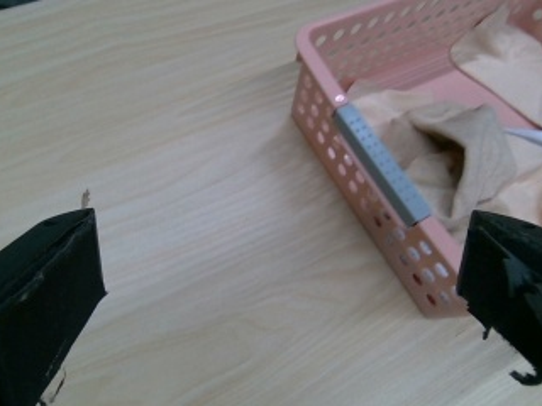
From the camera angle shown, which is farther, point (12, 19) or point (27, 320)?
point (12, 19)

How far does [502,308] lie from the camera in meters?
0.08

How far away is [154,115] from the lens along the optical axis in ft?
0.98

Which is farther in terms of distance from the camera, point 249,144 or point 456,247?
point 249,144

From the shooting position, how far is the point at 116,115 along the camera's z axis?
0.970 ft

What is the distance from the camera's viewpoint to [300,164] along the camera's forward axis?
0.30 m

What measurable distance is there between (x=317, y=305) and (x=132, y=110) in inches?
8.38

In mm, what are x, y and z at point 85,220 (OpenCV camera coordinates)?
(-42, 4, 79)

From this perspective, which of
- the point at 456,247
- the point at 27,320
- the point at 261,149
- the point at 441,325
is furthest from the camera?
the point at 261,149

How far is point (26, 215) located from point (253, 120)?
0.618ft

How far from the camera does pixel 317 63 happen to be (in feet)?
0.76

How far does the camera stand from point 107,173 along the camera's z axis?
0.28 metres

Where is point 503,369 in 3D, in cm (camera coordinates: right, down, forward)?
(15.4, 11.1, 25.4)

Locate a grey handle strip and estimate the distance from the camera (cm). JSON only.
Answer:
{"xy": [381, 168], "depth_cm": 20.6}

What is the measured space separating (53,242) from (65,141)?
25.0 centimetres

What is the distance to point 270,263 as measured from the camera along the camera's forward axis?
0.26m

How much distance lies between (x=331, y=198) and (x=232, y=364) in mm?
139

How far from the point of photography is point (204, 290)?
0.817 ft
